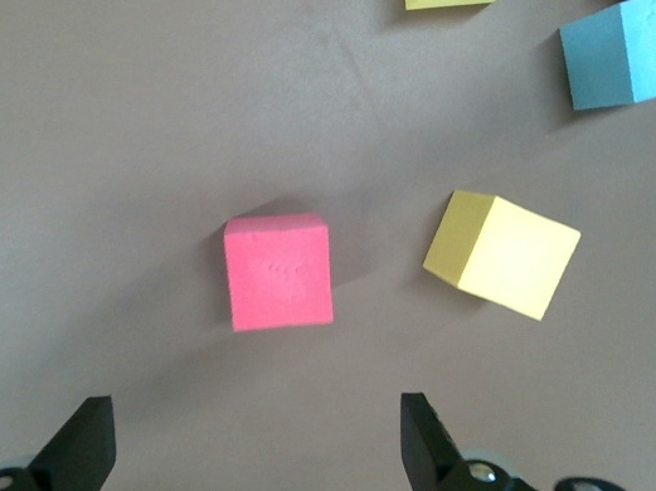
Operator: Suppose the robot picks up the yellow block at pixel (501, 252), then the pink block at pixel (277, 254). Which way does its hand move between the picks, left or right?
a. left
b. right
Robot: a
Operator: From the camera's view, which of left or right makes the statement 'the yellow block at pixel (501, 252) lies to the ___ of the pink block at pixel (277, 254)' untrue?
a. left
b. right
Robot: a
